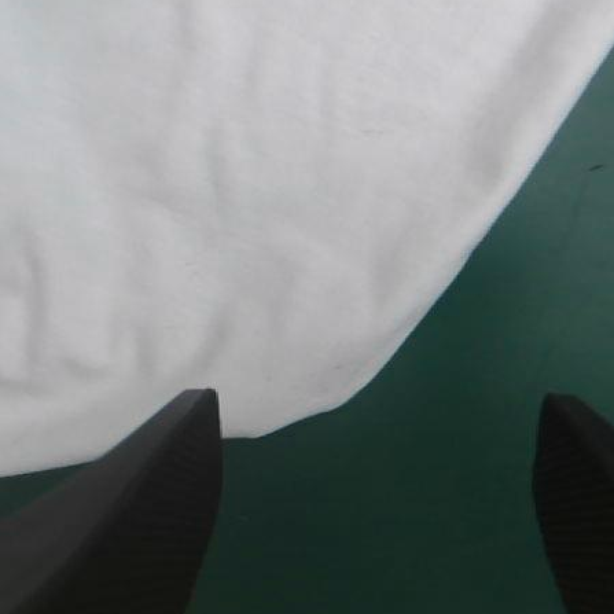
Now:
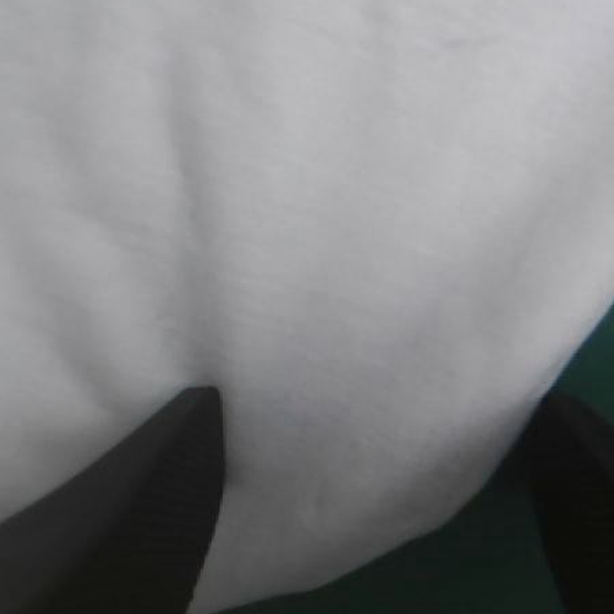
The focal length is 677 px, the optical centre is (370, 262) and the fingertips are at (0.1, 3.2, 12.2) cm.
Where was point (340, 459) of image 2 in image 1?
[283, 354]
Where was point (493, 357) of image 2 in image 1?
[376, 307]
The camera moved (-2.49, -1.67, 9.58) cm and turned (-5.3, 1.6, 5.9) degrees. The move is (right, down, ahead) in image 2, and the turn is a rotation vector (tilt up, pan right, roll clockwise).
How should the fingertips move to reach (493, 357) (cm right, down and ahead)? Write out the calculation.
Match in image 1: (376, 307)
Lens distortion: small
Without the rotation = (376, 307) rotated by (5.3, -1.6, -5.9) degrees = (358, 245)
Disparity in x = 358 − 493 = -135 px
Pixels from centre = 358 − 370 = -12 px
Depth = (focal length × move right − pixels from centre × move ahead) ÷ disparity = (677 × (-2.49) − (-12) × 9.58) ÷ (-135) = (-1685.73 − (-114.96)) ÷ (-135) = -1570.77 ÷ (-135) = 11.6 cm
Right of the camera = (x − centre x) × depth ÷ focal length = (493 − 370) × 11.6 ÷ 677 = 2.1 cm
Down from the camera = (y − centre y) × depth ÷ focal length = (357 − 262) × 11.6 ÷ 677 = 1.6 cm
Offset = (right, down, depth) − fingertips = (2.1, 1.6, 11.6) − (0.1, 3.2, 12.2) = (2.0, -1.6, -0.6) cm
Between the fingers? maybe
